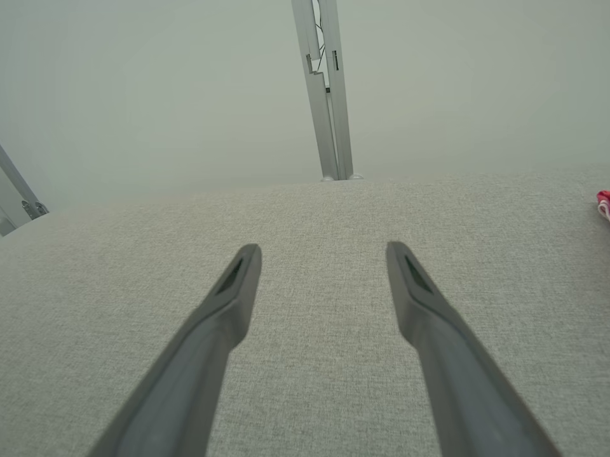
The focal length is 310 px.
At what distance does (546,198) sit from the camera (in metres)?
0.31

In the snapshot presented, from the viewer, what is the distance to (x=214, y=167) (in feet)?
2.65

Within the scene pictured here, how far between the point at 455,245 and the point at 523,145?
0.50 m

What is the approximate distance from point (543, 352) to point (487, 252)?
0.307 ft

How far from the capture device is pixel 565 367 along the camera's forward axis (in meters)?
0.17

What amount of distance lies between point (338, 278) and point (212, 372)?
0.652 feet

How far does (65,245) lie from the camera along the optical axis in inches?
16.36

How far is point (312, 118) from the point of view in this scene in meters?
0.68

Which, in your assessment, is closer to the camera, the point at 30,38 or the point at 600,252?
the point at 600,252

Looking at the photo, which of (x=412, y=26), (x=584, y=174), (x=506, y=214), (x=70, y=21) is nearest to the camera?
(x=506, y=214)

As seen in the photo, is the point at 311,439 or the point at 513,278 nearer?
the point at 311,439

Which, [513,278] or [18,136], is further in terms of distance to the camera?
[18,136]

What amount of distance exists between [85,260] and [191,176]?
0.51 meters

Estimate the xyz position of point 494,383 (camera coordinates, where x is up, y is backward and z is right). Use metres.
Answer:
(-0.031, -0.061, 0.038)

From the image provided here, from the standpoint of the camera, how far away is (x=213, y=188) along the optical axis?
0.85 m

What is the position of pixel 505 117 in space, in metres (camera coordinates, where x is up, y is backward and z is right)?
(0.217, -0.593, 0.390)

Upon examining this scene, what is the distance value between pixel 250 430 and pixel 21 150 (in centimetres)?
115.4

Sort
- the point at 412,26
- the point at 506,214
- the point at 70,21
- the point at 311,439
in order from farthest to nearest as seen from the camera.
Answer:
the point at 70,21, the point at 412,26, the point at 506,214, the point at 311,439

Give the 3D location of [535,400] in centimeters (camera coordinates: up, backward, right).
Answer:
(-9.4, -16.4, 12.5)

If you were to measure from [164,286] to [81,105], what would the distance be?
0.75 meters

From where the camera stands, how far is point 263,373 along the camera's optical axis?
0.21 metres

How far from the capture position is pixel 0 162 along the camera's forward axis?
3.095 feet

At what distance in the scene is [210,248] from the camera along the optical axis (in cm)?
33.5
